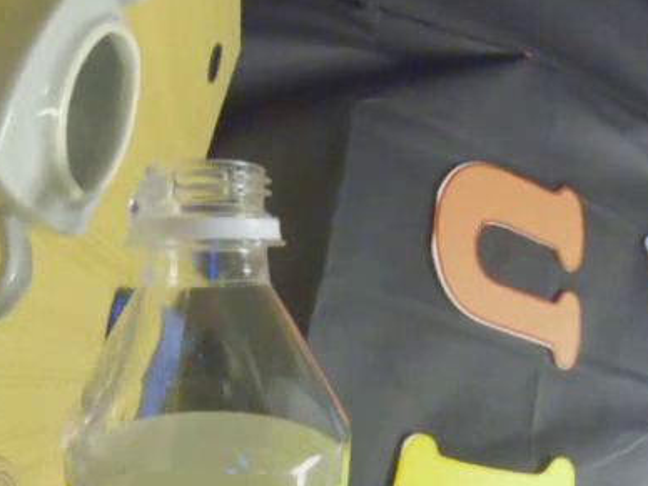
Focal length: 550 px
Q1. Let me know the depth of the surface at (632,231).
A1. 0.970 m.

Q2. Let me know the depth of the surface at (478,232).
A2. 0.829 m.

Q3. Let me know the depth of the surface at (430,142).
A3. 0.872 m.

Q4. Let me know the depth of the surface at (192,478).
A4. 0.085 m.

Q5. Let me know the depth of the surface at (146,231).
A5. 0.105 m.

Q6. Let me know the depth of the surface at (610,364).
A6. 0.818 m.

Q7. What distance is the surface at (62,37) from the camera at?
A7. 0.082 m.

